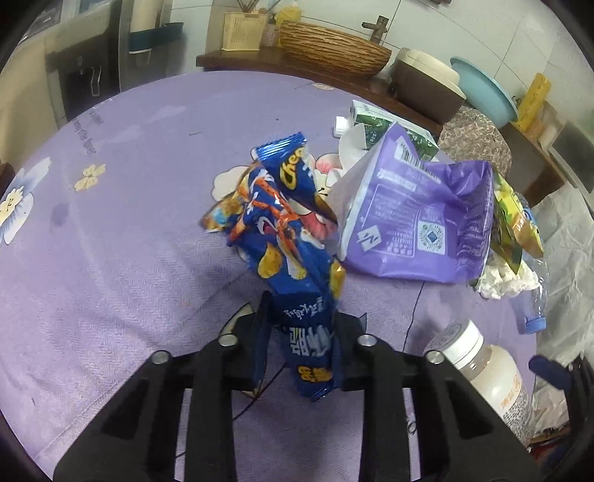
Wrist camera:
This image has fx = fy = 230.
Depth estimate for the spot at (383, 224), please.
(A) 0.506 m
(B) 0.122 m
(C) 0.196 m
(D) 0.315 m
B

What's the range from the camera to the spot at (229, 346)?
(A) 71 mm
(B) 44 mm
A

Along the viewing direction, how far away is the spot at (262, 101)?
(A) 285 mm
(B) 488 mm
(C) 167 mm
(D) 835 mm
A

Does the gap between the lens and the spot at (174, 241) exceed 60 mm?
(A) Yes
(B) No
A

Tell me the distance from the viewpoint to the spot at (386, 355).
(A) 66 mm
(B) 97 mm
A

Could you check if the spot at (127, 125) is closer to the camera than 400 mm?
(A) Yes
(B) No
A

